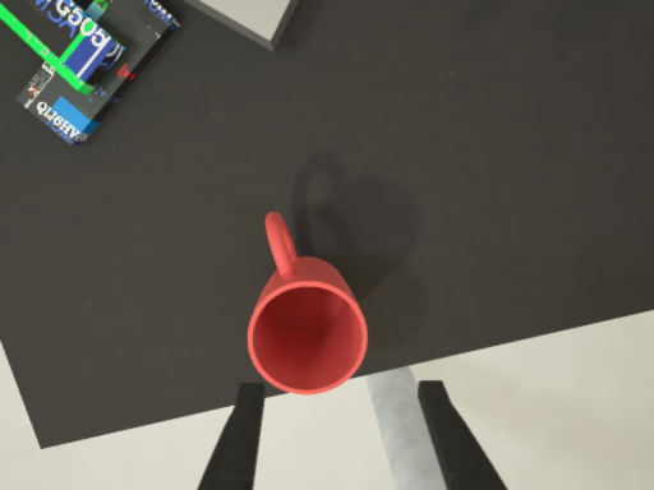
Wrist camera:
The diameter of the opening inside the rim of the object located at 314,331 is 0.067 meters.
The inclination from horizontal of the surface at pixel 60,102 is 0°.
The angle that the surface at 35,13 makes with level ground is 13°.
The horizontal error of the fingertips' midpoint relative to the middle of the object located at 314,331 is 0.036 meters.
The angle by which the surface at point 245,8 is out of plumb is 90°.
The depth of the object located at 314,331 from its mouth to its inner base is 0.090 meters.
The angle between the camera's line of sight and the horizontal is 79°.
